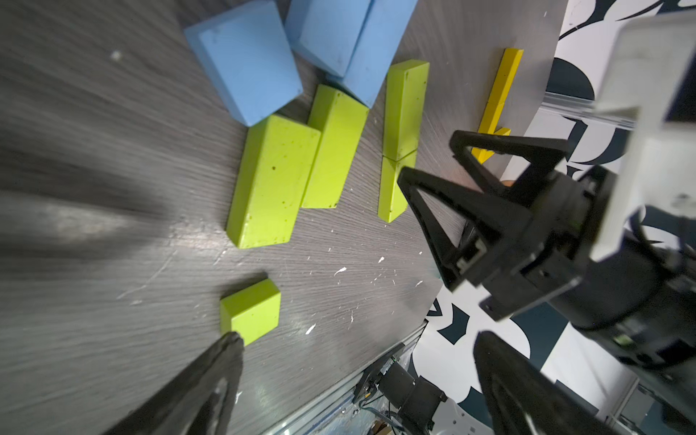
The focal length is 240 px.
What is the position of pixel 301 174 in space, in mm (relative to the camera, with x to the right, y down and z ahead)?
(-27, -17, 123)

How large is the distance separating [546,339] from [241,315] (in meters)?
0.798

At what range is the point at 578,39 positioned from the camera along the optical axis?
531 millimetres

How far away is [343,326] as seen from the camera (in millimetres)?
285

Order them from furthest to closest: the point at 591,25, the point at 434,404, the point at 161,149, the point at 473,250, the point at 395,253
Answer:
the point at 591,25
the point at 434,404
the point at 395,253
the point at 473,250
the point at 161,149

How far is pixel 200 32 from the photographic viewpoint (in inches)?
2.91

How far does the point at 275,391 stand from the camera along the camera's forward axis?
23.0 centimetres

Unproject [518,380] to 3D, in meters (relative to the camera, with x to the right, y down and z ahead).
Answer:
(0.049, 0.048, 0.073)

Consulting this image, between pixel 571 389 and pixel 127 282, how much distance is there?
885 mm

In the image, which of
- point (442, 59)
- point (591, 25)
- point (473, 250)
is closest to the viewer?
point (473, 250)

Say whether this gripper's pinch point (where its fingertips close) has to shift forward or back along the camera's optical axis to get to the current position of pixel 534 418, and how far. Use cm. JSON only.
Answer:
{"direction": "back", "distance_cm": 2.8}

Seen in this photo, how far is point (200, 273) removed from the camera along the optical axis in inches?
4.76

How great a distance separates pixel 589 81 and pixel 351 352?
2.632 ft

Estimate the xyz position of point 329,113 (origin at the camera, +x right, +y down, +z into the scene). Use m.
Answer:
(-0.012, -0.045, 0.121)

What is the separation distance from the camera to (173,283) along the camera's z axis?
0.370 feet

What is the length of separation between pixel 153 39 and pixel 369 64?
0.090 metres

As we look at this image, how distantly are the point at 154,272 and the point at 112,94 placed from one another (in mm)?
67

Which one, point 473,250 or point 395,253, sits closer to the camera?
point 473,250

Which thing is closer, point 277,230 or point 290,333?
point 277,230

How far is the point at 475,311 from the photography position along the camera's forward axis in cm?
72.7

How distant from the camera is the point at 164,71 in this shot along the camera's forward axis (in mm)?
81

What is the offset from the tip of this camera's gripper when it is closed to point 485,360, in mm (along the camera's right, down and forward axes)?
(49, 2, -5)

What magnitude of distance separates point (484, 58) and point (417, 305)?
1.505 ft

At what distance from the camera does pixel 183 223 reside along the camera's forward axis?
0.345ft

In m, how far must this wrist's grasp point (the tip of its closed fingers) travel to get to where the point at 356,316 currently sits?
0.221

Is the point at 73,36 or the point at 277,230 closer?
the point at 73,36

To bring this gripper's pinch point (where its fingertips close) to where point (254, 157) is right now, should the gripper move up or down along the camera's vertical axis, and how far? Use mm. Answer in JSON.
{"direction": "up", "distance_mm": 71}
